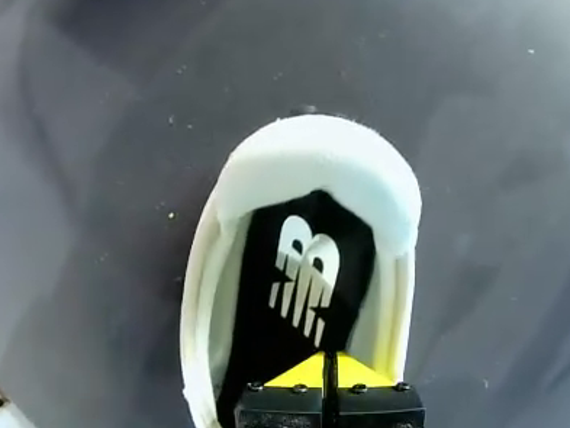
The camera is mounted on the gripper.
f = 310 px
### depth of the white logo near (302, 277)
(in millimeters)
132

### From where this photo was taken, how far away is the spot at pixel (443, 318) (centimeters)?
17.1

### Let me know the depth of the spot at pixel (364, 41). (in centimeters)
16.9

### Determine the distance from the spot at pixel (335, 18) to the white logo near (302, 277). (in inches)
6.4

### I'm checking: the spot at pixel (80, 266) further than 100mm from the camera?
yes

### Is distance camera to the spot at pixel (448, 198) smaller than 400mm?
yes

